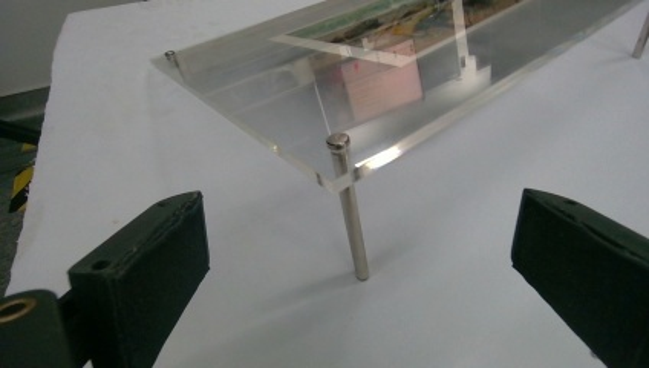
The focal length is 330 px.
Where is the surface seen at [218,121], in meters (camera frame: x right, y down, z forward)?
(-0.073, -0.043, 0.227)

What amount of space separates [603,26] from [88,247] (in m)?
0.417

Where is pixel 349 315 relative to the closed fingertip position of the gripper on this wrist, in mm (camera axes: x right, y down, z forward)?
(1, 48, 27)

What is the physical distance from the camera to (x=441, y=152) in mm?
201

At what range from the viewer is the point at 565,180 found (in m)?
0.183

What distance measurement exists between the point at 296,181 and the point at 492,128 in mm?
131

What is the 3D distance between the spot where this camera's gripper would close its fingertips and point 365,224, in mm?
59

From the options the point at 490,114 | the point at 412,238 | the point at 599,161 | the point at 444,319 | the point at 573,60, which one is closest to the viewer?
the point at 444,319

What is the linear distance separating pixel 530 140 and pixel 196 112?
0.221 metres

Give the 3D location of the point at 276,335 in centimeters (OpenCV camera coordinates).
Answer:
(-2.0, 6.2, 13.7)

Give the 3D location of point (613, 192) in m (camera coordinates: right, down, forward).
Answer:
(0.154, 0.004, 0.176)

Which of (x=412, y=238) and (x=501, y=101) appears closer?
(x=412, y=238)

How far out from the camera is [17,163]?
83.8 cm

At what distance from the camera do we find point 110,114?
0.237 m

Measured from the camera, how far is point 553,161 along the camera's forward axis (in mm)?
192

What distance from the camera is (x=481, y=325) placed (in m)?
0.136

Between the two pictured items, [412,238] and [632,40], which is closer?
[412,238]

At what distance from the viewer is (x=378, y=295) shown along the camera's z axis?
146 millimetres

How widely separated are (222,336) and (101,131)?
0.565 feet

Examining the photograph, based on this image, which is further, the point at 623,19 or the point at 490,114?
the point at 623,19

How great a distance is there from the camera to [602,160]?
0.191m

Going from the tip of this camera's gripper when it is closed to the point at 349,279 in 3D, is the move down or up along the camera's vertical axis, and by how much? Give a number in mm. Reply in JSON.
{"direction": "down", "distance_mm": 36}

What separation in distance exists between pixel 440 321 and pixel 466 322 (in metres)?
0.011

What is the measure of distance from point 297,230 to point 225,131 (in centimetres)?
9.4

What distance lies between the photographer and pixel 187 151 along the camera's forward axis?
0.209 m

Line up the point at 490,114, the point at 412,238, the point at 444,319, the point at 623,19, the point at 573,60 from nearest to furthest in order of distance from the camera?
1. the point at 444,319
2. the point at 412,238
3. the point at 490,114
4. the point at 573,60
5. the point at 623,19

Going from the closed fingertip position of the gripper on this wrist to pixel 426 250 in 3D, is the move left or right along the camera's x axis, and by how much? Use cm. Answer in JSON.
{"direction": "right", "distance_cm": 3.9}
